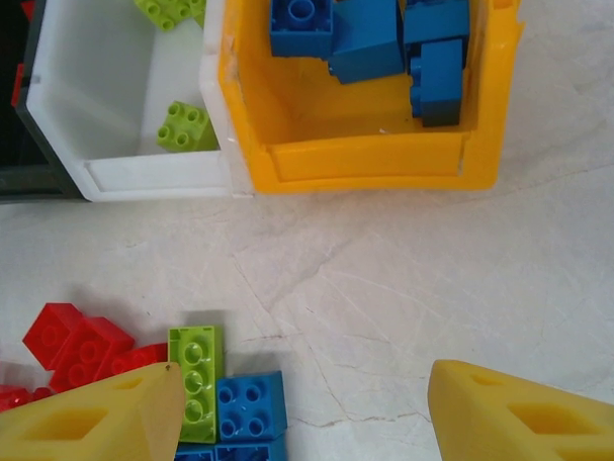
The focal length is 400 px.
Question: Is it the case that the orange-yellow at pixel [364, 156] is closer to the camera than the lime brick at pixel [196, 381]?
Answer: yes

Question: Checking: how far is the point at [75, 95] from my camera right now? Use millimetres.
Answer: roughly 230 millimetres

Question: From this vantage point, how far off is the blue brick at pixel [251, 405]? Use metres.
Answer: roughly 0.207 metres

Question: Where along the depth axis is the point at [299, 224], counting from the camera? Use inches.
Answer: roughly 9.4 inches

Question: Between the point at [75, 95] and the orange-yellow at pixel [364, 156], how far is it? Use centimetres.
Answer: roughly 17.5 centimetres

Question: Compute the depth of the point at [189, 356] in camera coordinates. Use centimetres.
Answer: roughly 23.4 centimetres

